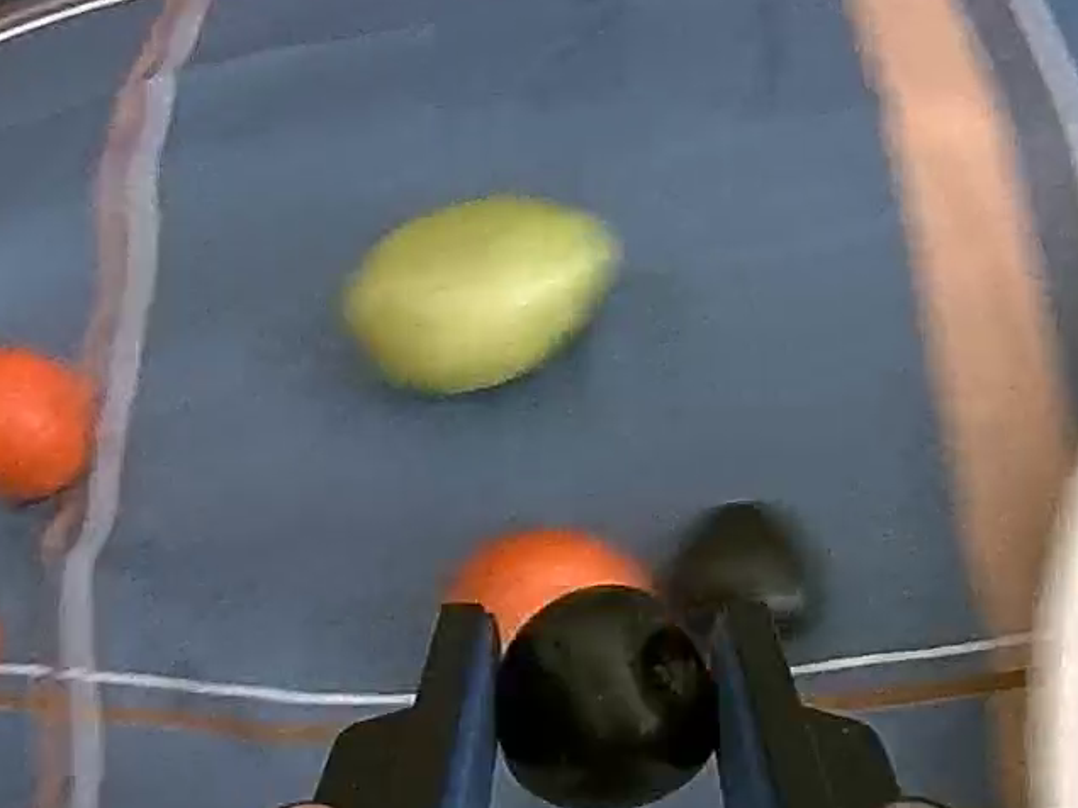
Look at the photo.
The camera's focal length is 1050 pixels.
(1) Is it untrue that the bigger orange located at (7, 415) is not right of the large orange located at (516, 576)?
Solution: No
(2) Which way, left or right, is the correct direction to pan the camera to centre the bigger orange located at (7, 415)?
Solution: Left
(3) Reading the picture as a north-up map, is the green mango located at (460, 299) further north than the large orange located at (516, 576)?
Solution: Yes
